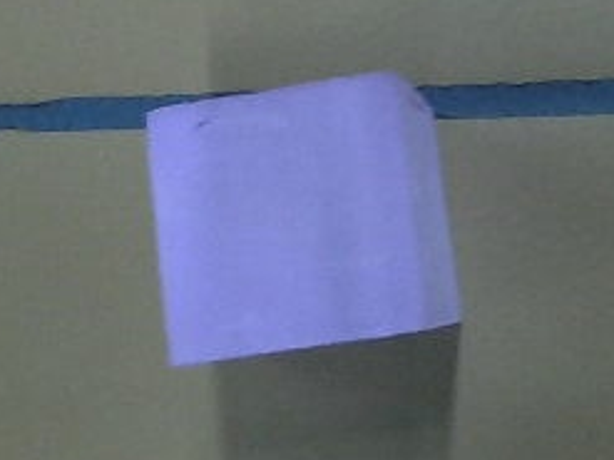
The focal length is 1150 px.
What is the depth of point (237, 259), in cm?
26.1
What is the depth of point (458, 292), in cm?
31.3
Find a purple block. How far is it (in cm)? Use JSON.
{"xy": [297, 195], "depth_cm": 26.1}
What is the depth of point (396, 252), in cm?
25.6
